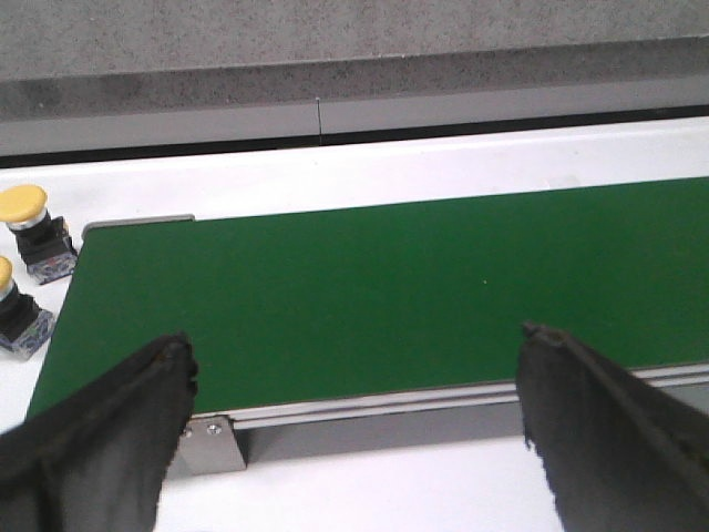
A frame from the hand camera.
Prompt: How far away does the spot at pixel column 360, row 338 sit from the point where this was shot? Reply in plain English.
Response: Measured from the camera, the spot at pixel column 360, row 338 is 32.2 cm away.

Prompt: How much larger is the depth of the spot at pixel column 536, row 83 than that of the spot at pixel column 460, row 299? Reply in plain English.
Response: With the spot at pixel column 460, row 299 set to zero depth, the spot at pixel column 536, row 83 sits at 18.8 cm.

Prompt: How much greater is the camera distance to the spot at pixel column 227, row 110 than to the spot at pixel column 359, row 436? Reply in plain English.
Response: Taking the spot at pixel column 359, row 436 as the reference, the spot at pixel column 227, row 110 is farther away by 17.1 cm.

Prompt: In this image, is the spot at pixel column 196, row 442 over 74 cm away from the camera? Return a boolean.
Response: False

